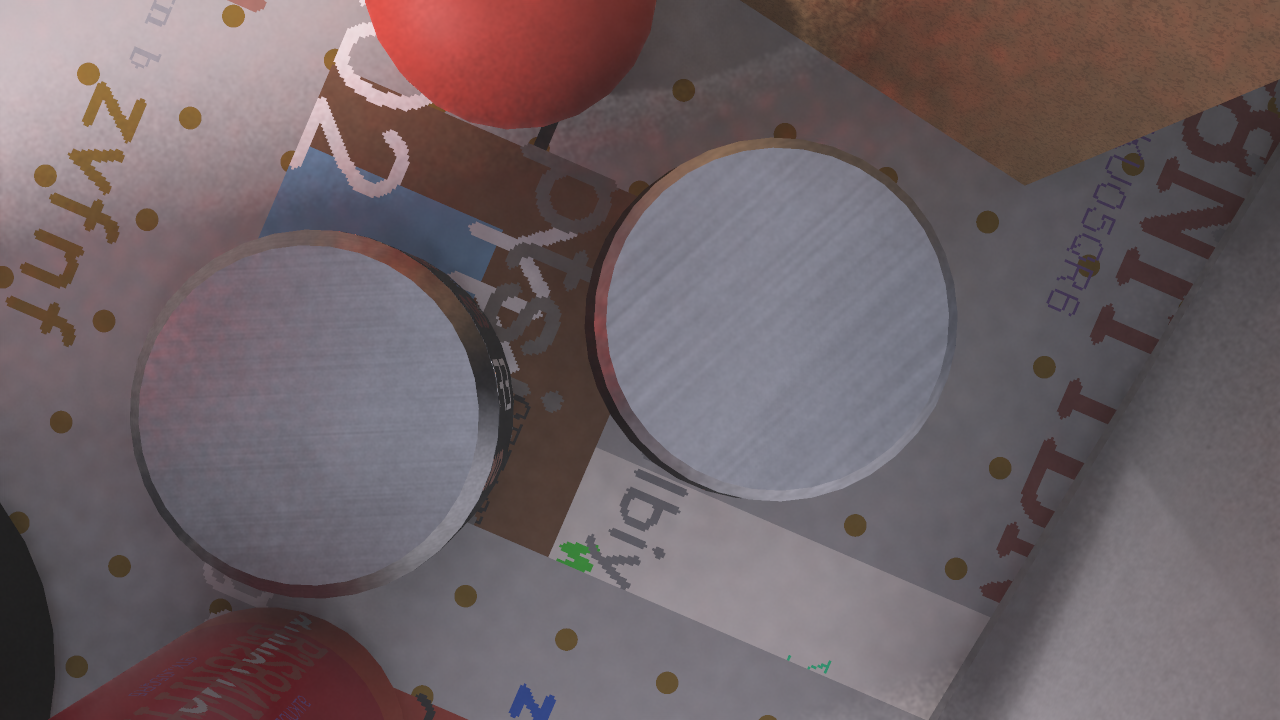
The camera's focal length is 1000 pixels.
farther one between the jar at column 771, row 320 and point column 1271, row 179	Point column 1271, row 179
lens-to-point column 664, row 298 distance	15.7 centimeters
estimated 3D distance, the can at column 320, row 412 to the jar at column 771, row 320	11.6 centimeters
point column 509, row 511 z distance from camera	26.1 centimeters
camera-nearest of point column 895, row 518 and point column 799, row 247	Point column 799, row 247
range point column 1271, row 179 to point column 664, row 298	18.0 centimeters
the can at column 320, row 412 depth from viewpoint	22.5 centimeters
